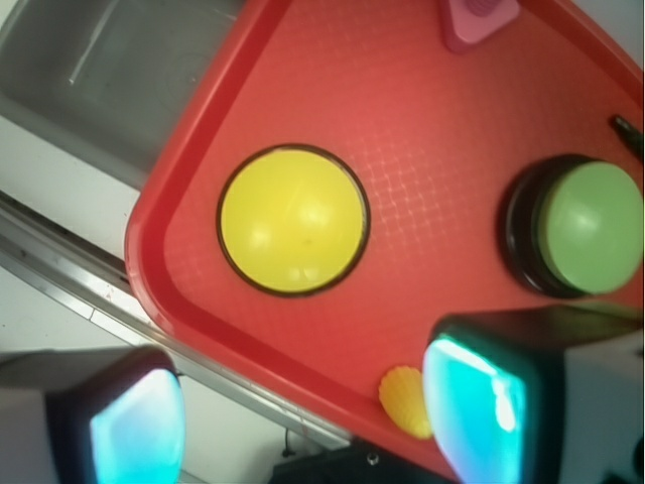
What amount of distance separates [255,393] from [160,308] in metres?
0.073

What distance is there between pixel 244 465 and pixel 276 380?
0.241 ft

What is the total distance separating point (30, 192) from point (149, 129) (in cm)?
8.6

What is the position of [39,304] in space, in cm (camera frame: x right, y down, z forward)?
(-16.7, 3.6, 19.7)

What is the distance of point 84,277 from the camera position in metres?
0.183

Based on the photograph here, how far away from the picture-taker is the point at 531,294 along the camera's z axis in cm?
19.5

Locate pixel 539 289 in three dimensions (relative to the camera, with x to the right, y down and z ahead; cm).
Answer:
(13.4, 2.5, 18.3)

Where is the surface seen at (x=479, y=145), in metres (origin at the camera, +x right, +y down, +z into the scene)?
(0.101, -0.059, 0.189)

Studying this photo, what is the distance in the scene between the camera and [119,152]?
19.2cm

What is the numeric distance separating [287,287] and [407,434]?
0.117 m

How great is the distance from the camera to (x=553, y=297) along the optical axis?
187 mm

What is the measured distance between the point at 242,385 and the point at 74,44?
0.761 feet

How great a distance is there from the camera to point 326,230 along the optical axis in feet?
0.509

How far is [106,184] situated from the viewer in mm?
193

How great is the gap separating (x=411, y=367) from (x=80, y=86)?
26.4 centimetres

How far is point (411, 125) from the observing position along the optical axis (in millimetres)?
189

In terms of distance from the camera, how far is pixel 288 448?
0.204m

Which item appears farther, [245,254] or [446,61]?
[446,61]

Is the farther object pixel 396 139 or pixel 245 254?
pixel 396 139

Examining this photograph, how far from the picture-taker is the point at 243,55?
17.6cm
